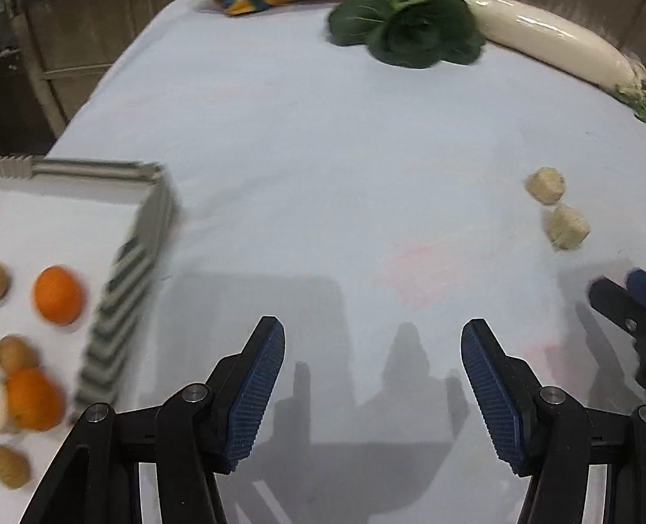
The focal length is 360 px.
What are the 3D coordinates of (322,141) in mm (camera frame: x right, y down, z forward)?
(-2, -83, 236)

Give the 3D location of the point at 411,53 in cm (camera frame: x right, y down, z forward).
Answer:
(8.1, -20.3, 29.5)

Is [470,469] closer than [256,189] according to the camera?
Yes

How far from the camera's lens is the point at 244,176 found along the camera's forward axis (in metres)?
0.219

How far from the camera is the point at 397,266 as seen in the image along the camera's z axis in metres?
0.190

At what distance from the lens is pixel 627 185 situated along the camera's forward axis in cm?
23.4

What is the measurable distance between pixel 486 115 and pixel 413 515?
29.5 centimetres

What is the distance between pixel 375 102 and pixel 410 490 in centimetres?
26.6

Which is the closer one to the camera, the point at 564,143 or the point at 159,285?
the point at 159,285

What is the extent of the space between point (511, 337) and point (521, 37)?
0.371 meters

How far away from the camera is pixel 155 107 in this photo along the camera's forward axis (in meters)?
0.257

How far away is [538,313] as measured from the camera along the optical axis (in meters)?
0.176

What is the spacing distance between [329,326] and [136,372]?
103 millimetres

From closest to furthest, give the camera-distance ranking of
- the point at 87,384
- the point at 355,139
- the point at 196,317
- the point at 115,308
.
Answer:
the point at 87,384 → the point at 115,308 → the point at 196,317 → the point at 355,139

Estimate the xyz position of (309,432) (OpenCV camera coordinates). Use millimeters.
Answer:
(-8, 77, 147)

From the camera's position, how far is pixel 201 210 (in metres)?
0.205

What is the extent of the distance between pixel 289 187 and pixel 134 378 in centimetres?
14.2

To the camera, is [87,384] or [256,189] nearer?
[87,384]

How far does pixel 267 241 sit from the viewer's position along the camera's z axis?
19.6 cm

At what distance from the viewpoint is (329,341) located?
0.169 m

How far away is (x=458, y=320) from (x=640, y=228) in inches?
8.15

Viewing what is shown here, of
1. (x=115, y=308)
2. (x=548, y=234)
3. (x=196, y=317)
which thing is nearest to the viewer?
(x=115, y=308)

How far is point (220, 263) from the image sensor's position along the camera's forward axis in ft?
0.616
